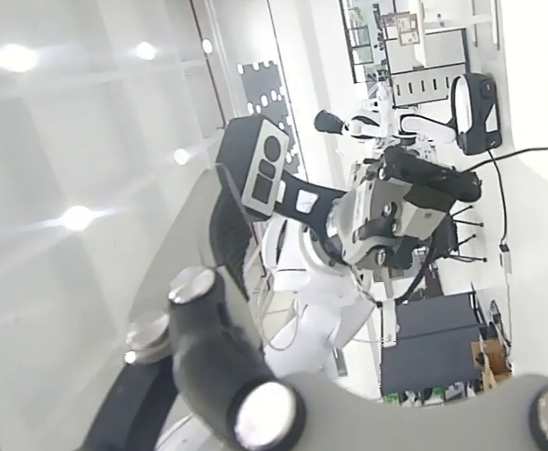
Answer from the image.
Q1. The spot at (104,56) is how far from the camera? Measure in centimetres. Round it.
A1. Approximately 614 cm.

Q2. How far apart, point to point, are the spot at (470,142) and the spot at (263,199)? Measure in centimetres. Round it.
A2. Approximately 291 cm.

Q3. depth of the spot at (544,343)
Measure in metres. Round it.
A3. Approximately 2.69 m.

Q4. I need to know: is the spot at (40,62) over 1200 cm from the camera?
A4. No.

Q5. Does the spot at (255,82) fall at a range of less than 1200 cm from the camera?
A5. Yes.

